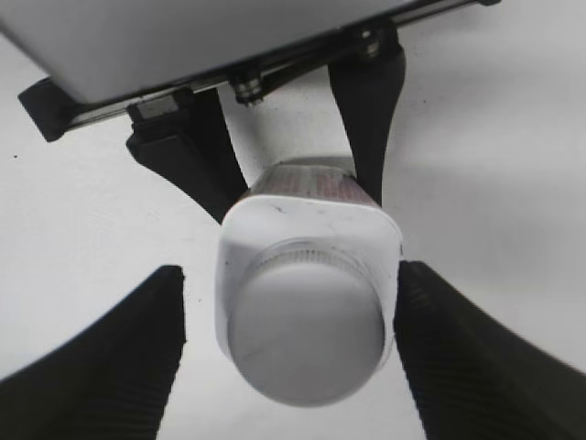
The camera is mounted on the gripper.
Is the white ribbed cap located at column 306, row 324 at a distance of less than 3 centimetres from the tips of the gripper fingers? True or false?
True
